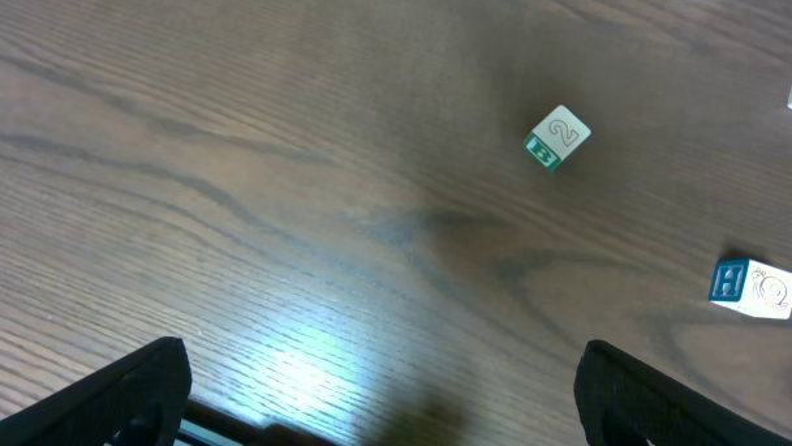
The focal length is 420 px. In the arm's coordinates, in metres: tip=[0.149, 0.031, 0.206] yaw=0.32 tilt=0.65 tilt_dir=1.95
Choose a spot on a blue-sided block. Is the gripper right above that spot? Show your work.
Blue-sided block: pixel (730, 274)
Spot straight below the gripper: (388, 315)
Gap right in the image ≈ 0.235 m
Gap up in the image ≈ 0.031 m
Image right, in the arm's axes = (cos(yaw), sin(yaw)) = (cos(0.32), sin(0.32)) = (0.949, 0.315)
Image up, in the arm's axes = (-sin(yaw), cos(yaw)) = (-0.315, 0.949)
Move = gap right * image right + gap up * image up = 0.235 * (0.949, 0.315) + 0.031 * (-0.315, 0.949) = (0.213, 0.103) m
Goal = tip + move = (0.149, 0.031) + (0.213, 0.103) = (0.362, 0.134) m
Length of the move = sqrt(0.213^2 + 0.103^2) = 0.237 m
Lined up (within 0.02 m)? 0.237 >= 0.02, so no
